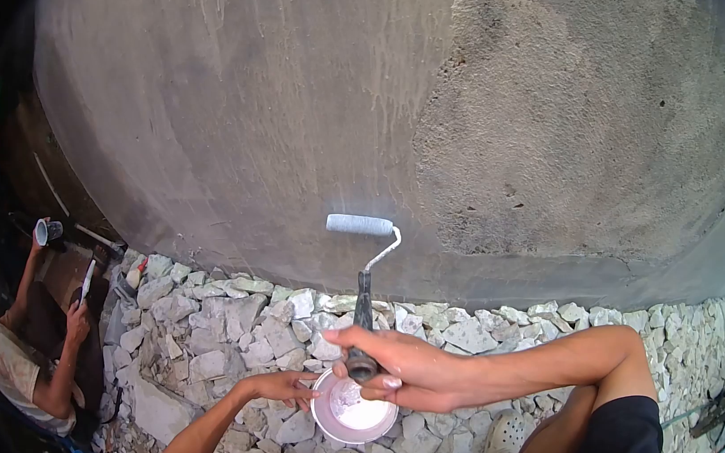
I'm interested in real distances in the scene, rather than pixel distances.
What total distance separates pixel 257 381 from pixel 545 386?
42.3 centimetres

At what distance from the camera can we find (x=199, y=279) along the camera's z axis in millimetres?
788

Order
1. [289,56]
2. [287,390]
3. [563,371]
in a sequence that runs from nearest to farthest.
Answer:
1. [563,371]
2. [289,56]
3. [287,390]

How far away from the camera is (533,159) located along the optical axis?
0.343m

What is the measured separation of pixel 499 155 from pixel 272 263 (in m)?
0.598

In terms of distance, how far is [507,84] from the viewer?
0.893 feet

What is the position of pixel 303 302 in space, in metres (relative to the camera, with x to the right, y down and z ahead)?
(-0.165, 0.209, 0.728)

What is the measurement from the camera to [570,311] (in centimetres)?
60.6

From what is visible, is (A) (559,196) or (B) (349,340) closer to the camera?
(B) (349,340)

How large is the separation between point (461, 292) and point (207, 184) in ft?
2.155

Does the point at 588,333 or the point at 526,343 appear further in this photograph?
the point at 526,343

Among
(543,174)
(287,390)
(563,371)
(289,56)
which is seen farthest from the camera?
(287,390)

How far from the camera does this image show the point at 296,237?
0.591 metres

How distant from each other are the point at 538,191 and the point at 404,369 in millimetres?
361

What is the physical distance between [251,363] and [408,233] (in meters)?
0.558

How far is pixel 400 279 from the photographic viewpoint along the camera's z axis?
0.672m

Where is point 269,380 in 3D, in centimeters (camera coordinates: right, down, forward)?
(-16.5, 26.2, 40.0)

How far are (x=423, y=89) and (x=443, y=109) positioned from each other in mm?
37

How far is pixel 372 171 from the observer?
424 mm

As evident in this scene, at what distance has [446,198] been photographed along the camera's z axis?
0.438m

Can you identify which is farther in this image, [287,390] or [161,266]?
[161,266]

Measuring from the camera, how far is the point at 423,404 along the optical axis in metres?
0.202

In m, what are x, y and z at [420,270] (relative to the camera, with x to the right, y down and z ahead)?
(0.134, 0.102, 0.619)
